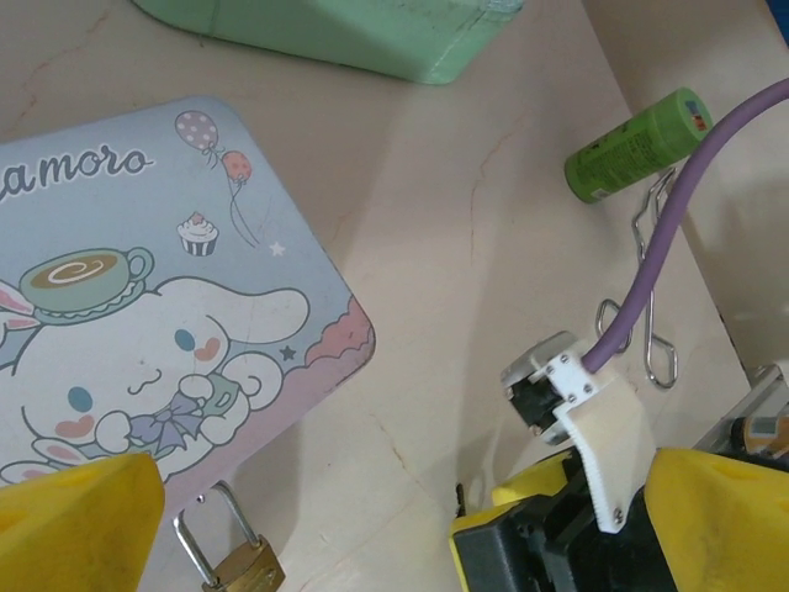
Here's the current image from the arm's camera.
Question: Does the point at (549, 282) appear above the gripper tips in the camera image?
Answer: yes

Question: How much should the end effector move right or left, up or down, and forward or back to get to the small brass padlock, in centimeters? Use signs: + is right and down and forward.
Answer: -6.8, +12.1, +6.7

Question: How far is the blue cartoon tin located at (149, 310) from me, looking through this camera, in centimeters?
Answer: 16.3

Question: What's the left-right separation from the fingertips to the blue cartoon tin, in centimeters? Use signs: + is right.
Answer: -8.5

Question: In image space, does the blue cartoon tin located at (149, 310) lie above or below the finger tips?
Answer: above

